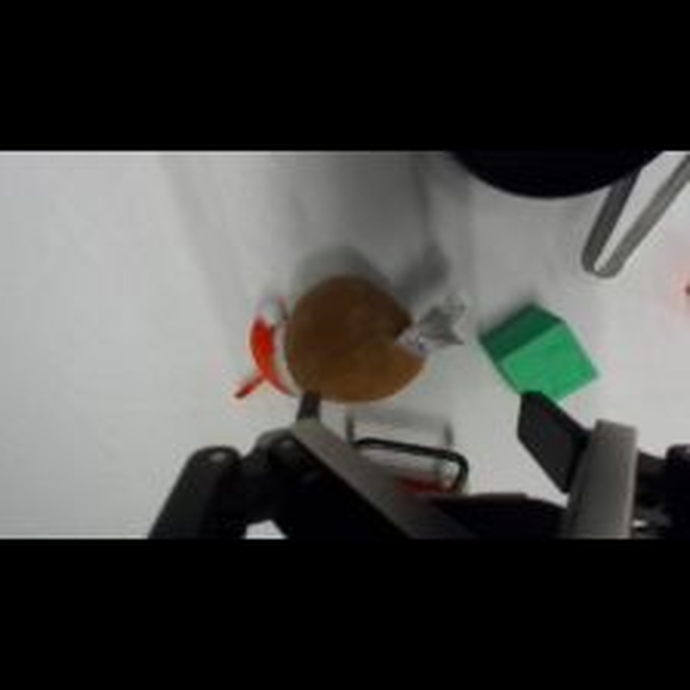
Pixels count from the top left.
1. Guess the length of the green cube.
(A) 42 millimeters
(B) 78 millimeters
B
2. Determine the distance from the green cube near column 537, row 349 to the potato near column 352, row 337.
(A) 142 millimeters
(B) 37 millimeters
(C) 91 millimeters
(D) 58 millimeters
A
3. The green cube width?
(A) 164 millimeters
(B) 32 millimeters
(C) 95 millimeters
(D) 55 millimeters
D
